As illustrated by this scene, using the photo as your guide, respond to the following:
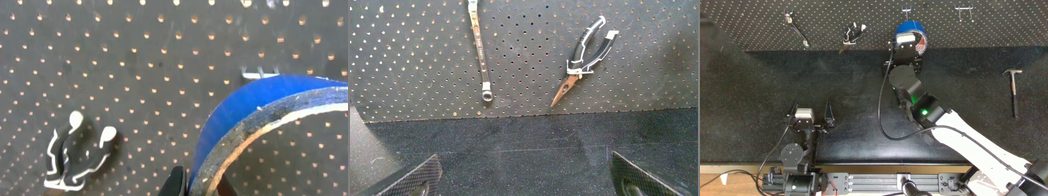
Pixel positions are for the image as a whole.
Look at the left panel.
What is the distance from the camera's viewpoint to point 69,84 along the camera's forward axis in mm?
254

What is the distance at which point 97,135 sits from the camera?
284mm

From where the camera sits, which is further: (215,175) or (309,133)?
(309,133)

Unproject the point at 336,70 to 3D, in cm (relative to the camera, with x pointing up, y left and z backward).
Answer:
(2.3, -13.2, -19.5)

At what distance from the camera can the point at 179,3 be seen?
19.8 cm

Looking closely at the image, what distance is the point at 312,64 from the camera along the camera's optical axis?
19.8 cm

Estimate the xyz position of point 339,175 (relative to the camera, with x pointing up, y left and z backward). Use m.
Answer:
(-0.078, -0.167, -0.241)

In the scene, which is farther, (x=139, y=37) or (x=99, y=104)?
(x=99, y=104)

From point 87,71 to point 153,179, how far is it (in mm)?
148

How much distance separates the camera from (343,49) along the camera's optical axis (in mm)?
186

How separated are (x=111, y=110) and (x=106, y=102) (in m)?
0.010

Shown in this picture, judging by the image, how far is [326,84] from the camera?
0.228 ft

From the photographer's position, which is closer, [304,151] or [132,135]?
[304,151]

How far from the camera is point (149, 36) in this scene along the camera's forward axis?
21.6 centimetres

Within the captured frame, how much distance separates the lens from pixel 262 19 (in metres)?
0.190

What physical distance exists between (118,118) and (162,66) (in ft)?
0.251

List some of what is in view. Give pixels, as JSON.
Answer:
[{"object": "metal hook", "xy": [260, 74]}]

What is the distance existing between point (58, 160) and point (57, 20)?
152mm
